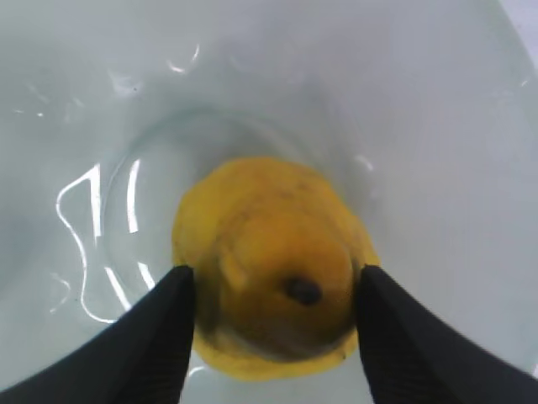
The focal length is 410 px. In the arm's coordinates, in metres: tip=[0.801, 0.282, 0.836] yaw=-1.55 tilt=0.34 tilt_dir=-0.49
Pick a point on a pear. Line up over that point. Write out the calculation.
Pear: pixel (273, 273)
Spot straight below the gripper: (276, 297)
Offset right in the picture ≈ -0.004 m
Offset up in the picture ≈ 0.012 m
Picture right, in the arm's axes = (cos(yaw), sin(yaw)) = (cos(-1.55), sin(-1.55)) = (0.021, -1.000)
Picture up, in the arm's axes = (-sin(yaw), cos(yaw)) = (1.000, 0.021)
Move = offset right * picture right + offset up * picture up = -0.004 * (0.021, -1.000) + 0.012 * (1.000, 0.021) = (0.012, 0.004) m
Target = tip + move = (0.801, 0.282) + (0.012, 0.004) = (0.813, 0.286) m
Length of the move = sqrt(0.012^2 + 0.004^2) = 0.013 m
Lined up before moving (within 0.02 m)? 0.013 < 0.02, so yes
